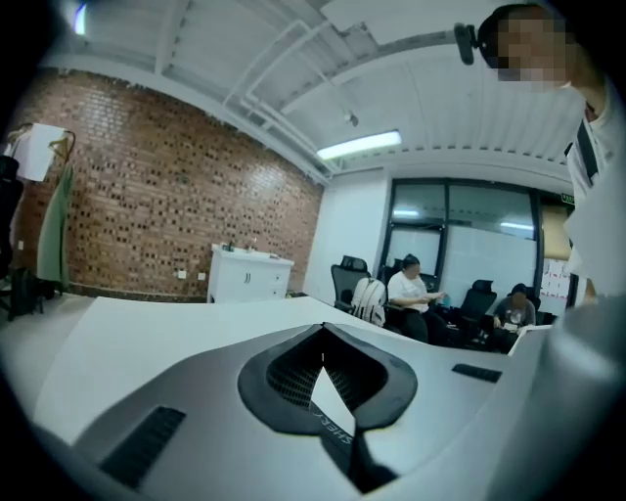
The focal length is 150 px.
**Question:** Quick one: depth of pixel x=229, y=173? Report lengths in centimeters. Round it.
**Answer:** 159

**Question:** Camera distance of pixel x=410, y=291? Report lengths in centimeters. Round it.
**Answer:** 130

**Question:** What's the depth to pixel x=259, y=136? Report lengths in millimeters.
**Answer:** 1712

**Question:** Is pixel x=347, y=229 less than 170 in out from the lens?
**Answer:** yes

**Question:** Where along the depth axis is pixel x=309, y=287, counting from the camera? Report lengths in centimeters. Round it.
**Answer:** 276

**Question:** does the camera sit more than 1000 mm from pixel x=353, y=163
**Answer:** yes

